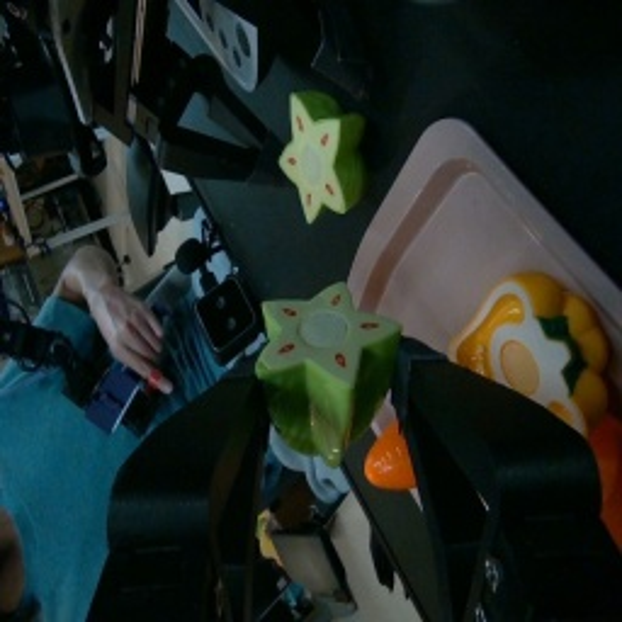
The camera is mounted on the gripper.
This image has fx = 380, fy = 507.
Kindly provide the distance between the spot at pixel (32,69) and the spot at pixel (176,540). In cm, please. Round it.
71 centimeters
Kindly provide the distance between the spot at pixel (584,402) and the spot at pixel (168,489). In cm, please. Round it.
12 centimeters
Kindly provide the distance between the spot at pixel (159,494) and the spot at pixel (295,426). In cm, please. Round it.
5 centimeters
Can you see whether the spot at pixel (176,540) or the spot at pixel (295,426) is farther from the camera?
the spot at pixel (295,426)
